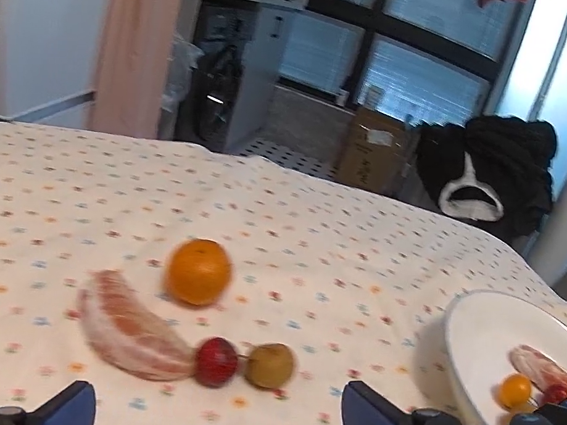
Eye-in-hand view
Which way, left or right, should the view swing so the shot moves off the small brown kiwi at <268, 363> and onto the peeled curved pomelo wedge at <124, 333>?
left

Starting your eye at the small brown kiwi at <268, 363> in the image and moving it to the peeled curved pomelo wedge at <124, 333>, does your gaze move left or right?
left

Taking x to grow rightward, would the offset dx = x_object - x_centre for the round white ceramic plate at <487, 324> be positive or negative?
positive

